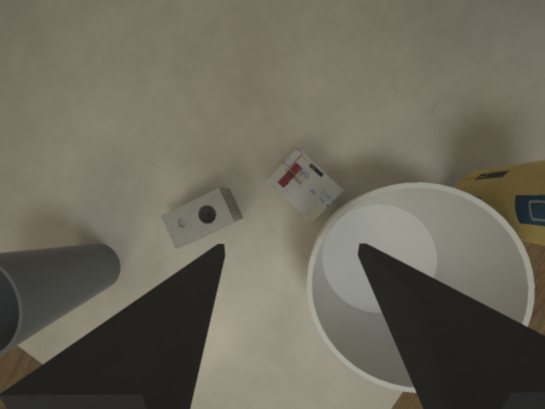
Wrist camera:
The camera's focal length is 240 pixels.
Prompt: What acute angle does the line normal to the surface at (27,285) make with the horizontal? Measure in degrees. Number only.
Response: 7

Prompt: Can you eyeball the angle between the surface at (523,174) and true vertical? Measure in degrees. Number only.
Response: 0

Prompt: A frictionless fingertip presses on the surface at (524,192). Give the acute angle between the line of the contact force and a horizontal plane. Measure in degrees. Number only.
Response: 0

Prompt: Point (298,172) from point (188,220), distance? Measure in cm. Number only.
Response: 12.1

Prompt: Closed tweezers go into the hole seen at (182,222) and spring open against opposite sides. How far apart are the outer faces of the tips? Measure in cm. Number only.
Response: 1.0

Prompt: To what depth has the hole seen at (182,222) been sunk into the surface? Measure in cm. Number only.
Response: 0.4

